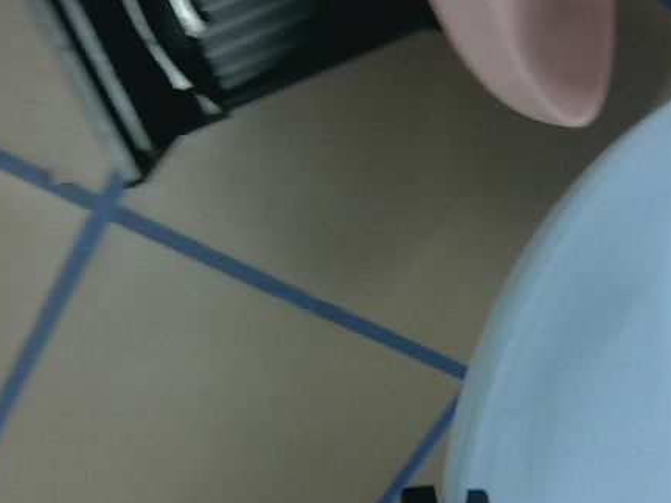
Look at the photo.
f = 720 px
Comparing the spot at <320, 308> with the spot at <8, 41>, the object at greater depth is the spot at <320, 308>.
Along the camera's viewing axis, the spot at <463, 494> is 148 millimeters out.
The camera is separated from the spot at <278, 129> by 356 millimeters.
